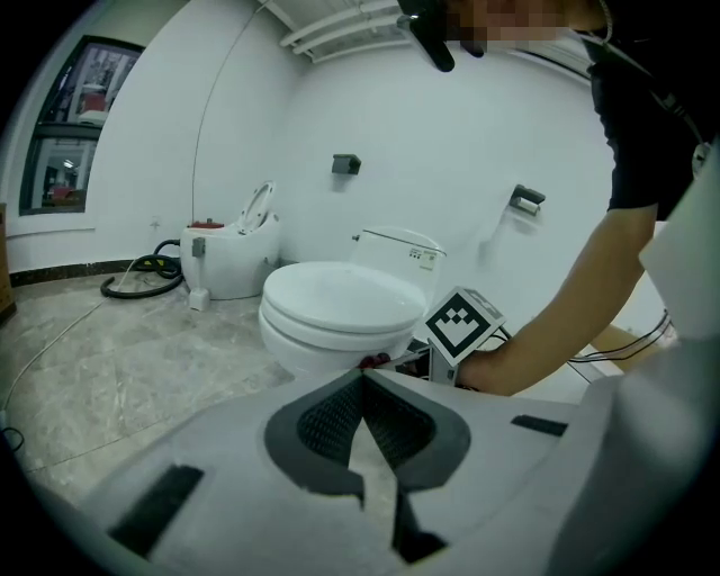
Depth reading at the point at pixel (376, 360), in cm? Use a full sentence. The point at pixel (376, 360) has a depth from the camera of 25.2 cm.
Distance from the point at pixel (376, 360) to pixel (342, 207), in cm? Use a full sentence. Measured in 3D, the distance from pixel (342, 207) to the point at pixel (376, 360) is 110.5 cm.
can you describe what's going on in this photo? it's a fisheye view of a white-walled room with toilets and a grey tiled floor. a person in a dark short-sleeved top is reaching in from the right, with their hand by a block that has a black and white marker on it. the gripper's dark, textured fingers are in the foreground.
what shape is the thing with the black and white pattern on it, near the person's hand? it's shaped like a cube, tilted onto one corner.
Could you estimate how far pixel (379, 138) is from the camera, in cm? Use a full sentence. The photo places pixel (379, 138) at a depth of 93.3 cm.
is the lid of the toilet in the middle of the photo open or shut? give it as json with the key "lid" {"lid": "shut"}
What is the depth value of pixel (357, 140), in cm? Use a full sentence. The estimated depth of pixel (357, 140) from the camera is 99.5 cm.
